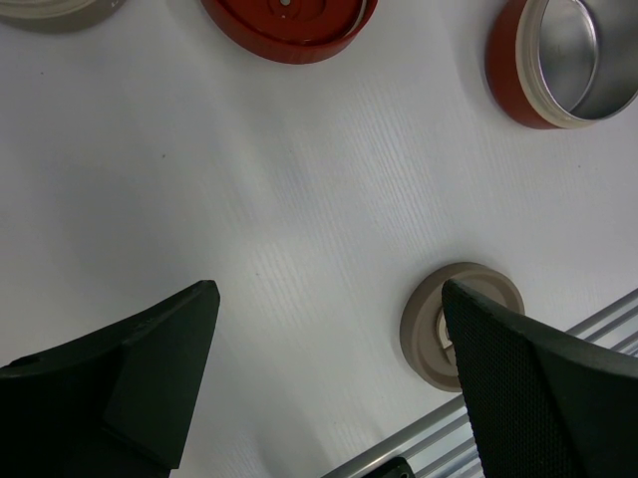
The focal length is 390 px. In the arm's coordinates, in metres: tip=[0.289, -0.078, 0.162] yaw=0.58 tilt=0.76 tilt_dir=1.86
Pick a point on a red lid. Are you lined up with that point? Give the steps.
Red lid: pixel (297, 32)
Spot straight below the gripper: (275, 237)
Error right in the picture ≈ 0.011 m
Error up in the picture ≈ 0.132 m
Picture right, in the arm's axes = (cos(yaw), sin(yaw)) = (cos(0.58), sin(0.58)) = (0.836, 0.548)
Picture up, in the arm's axes = (-sin(yaw), cos(yaw)) = (-0.548, 0.836)
Move = error right × picture right + error up × picture up = 0.011 × (0.836, 0.548) + 0.132 × (-0.548, 0.836) = (-0.063, 0.116) m
Goal = tip + move = (0.289, -0.078) + (-0.063, 0.116) = (0.226, 0.038) m
Distance to move = √((-0.063)² + 0.116²) = 0.132 m
Lined up (within 0.02 m)? 0.132 ≥ 0.02, so no
